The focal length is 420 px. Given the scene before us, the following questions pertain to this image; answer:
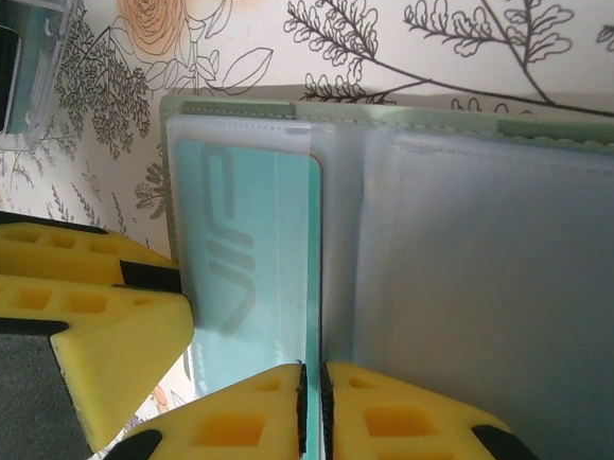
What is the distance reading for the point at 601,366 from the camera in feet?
0.21

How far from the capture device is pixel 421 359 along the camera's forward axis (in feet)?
0.28

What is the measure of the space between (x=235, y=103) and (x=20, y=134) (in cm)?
17.2

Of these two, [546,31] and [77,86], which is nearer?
[546,31]

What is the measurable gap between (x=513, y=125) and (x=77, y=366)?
0.10m

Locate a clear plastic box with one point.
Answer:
(10,65)

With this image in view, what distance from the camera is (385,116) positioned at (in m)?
0.08

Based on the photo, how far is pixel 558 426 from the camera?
72mm

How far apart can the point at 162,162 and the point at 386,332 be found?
9.4 centimetres

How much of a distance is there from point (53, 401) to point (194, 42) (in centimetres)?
9.7

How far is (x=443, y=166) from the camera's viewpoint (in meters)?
0.07

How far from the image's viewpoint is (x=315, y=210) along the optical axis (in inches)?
3.63

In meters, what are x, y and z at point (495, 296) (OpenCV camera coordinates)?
(0.033, 0.012, 0.073)

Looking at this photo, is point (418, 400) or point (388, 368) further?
point (388, 368)

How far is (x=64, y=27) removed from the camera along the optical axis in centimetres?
16.3

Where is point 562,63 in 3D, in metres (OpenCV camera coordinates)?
(0.038, -0.025, 0.061)

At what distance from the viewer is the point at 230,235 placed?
114mm

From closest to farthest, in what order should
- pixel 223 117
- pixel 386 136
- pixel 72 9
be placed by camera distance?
1. pixel 386 136
2. pixel 223 117
3. pixel 72 9
